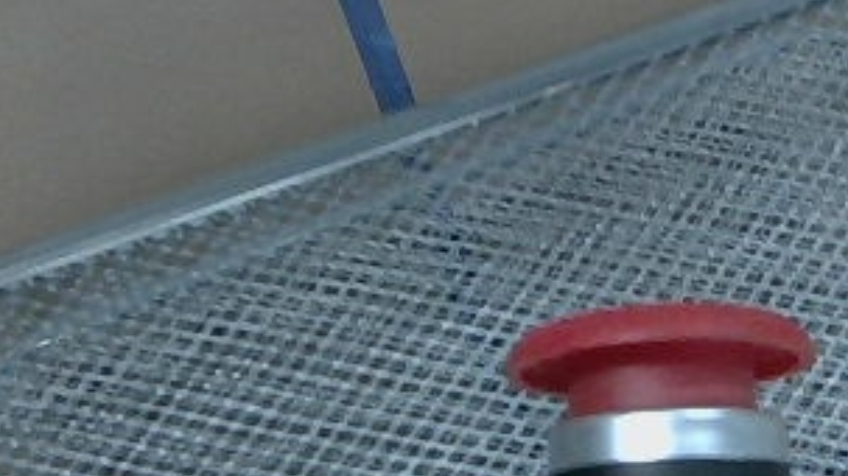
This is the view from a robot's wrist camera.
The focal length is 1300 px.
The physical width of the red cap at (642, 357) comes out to 0.012 m.
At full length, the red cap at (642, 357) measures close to 0.037 m.
